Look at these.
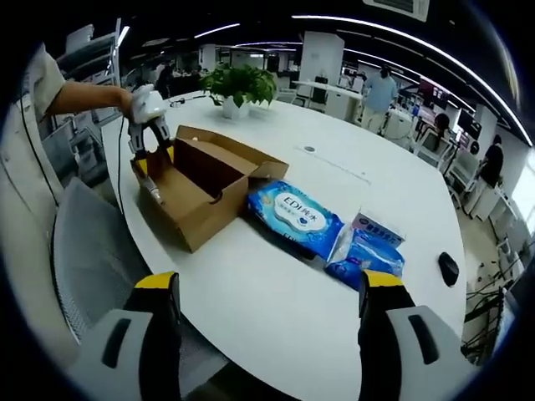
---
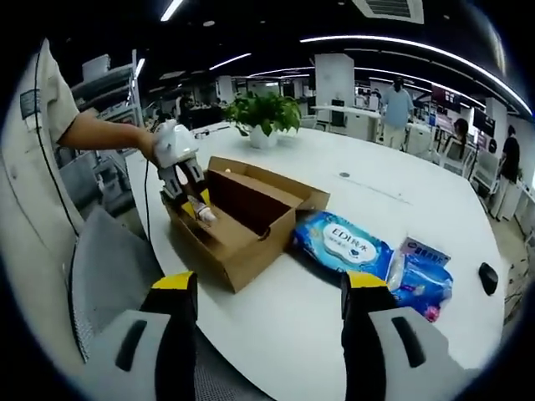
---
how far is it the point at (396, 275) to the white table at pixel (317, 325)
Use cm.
15.1 cm.
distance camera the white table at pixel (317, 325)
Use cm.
20.1 cm.
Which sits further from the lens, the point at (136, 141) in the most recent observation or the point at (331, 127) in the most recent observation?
The point at (331, 127) in the most recent observation.
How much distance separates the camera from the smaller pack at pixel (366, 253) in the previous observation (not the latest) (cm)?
25.0 cm.
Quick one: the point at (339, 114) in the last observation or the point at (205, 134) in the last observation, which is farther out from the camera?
The point at (339, 114) in the last observation.
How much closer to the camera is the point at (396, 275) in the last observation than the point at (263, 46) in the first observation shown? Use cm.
423.8 cm.
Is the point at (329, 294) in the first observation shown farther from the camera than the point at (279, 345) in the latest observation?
Yep.
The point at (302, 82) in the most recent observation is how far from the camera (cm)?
511.2 cm.
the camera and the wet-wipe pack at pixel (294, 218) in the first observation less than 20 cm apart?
Nope.
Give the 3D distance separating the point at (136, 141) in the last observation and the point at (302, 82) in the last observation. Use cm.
637.3 cm.
